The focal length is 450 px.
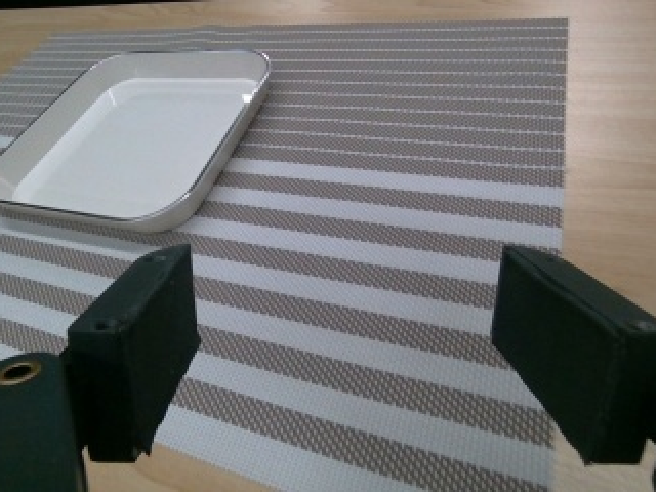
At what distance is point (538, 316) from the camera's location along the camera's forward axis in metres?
0.084

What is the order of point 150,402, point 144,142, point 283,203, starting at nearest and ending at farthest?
point 150,402 < point 283,203 < point 144,142

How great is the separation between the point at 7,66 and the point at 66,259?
0.291 m

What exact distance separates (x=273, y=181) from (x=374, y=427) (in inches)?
5.34

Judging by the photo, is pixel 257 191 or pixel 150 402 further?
pixel 257 191

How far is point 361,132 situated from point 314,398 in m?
0.150

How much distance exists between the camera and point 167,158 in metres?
0.265

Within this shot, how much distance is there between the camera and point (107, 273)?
216mm

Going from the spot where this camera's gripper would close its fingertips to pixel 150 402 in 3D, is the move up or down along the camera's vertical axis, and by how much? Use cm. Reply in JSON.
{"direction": "down", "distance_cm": 2.0}

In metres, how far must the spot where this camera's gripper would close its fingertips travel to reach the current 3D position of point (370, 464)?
0.074

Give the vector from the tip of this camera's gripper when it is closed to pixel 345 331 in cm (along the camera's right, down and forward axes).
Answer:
(0.3, 2.7, 6.4)

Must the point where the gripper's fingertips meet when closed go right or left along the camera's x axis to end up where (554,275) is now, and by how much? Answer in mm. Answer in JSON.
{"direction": "right", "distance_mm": 37}

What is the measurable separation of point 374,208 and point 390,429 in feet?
0.333

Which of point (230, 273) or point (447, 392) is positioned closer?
point (447, 392)

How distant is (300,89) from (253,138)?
0.052 meters

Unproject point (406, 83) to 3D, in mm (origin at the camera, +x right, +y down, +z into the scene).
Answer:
(48, -99, 272)

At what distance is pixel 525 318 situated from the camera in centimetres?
8.8

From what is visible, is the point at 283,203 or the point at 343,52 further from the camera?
the point at 343,52

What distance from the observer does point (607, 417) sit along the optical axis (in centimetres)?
6.9

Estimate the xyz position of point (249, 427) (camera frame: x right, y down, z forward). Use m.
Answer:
(-0.029, 0.066, 0.160)

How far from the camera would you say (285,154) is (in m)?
0.250

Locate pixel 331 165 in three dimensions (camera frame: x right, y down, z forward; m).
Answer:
(0.001, -0.043, 0.238)

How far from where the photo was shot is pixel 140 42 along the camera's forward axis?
37.8 centimetres

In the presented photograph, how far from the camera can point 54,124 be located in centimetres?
29.4

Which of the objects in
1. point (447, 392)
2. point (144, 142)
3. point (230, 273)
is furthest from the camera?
point (144, 142)

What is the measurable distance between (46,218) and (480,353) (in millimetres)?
243

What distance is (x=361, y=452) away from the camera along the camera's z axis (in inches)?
5.86
